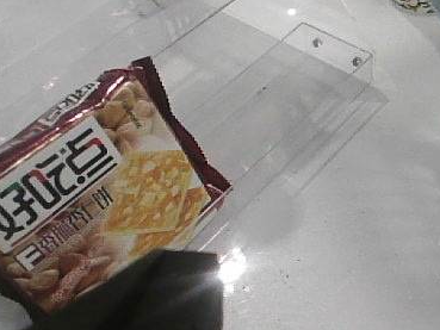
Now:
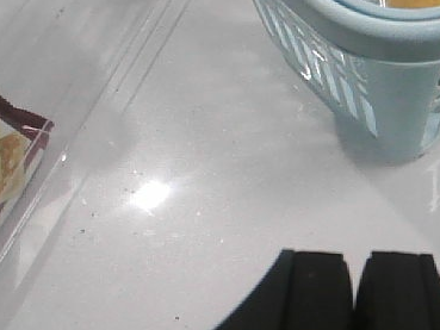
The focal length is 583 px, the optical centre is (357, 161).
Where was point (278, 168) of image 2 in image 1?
[437, 296]
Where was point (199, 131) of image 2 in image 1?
[364, 234]
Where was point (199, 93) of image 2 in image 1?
[372, 197]
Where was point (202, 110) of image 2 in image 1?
[371, 213]
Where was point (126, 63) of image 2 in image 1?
[310, 150]
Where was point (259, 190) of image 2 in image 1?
[413, 312]
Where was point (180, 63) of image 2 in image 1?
[360, 163]
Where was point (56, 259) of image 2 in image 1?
hidden
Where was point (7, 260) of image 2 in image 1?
hidden
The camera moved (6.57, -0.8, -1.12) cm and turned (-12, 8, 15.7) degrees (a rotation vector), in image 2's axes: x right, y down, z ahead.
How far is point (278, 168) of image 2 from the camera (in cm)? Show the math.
Match in image 1: (437, 296)
Lens distortion: small
Corrected for the turn = (437, 296) rotated by (12, -8, -15.7) degrees = (371, 157)
Shift in x = 371 − 278 = 93 px
Pixels from centre = 371 − 357 = 14 px
Depth = (focal length × move right − pixels from centre × move ahead) ÷ shift = (583 × 6.57 − 14 × (-1.12)) ÷ 93 = (3830.31 − (-15.68)) ÷ 93 = 3845.99 ÷ 93 = 41.4 cm
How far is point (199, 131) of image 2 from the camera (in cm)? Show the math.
Match in image 1: (364, 234)
Lens distortion: small
Corrected for the turn = (364, 234) rotated by (12, -8, -15.7) degrees = (286, 119)
Shift in x = 286 − 199 = 87 px
Pixels from centre = 286 − 357 = -71 px
Depth = (focal length × move right − pixels from centre × move ahead) ÷ shift = (583 × 6.57 − (-71) × (-1.12)) ÷ 87 = (3830.31 − 79.52) ÷ 87 = 3750.79 ÷ 87 = 43.1 cm
